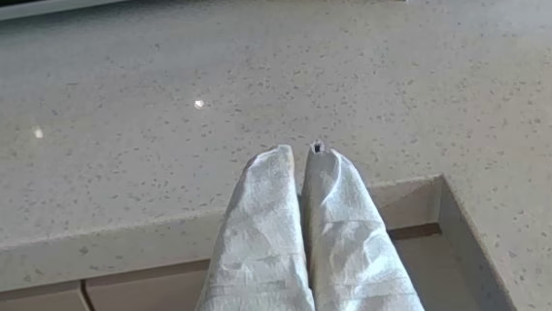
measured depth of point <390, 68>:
16.1 inches
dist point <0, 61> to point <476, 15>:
13.6 inches
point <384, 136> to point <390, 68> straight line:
2.6 inches
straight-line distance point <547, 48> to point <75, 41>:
13.0 inches
